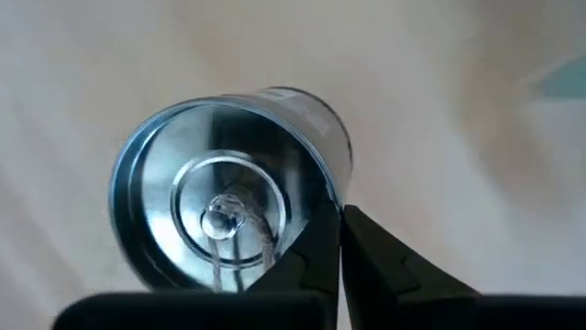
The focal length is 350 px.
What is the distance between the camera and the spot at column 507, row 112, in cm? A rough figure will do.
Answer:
about 26 cm
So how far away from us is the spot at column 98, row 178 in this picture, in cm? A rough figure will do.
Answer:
about 29 cm
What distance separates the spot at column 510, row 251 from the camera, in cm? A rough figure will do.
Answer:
about 27 cm
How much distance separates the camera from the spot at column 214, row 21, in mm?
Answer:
about 264 mm
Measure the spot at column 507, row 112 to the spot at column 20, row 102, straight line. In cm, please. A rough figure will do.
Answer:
about 38 cm
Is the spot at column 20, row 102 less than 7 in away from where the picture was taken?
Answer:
no
